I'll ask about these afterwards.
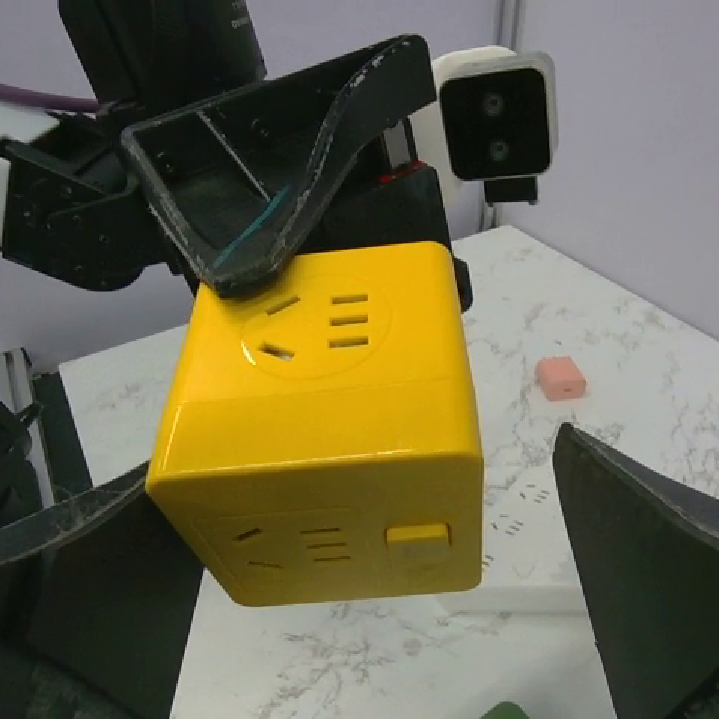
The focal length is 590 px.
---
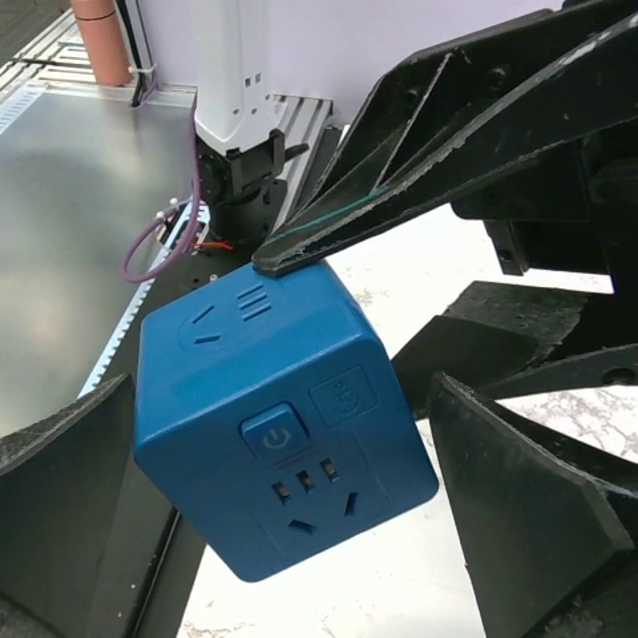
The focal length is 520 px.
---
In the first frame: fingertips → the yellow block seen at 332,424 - 49 millimetres
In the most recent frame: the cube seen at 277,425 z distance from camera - 111 millimetres
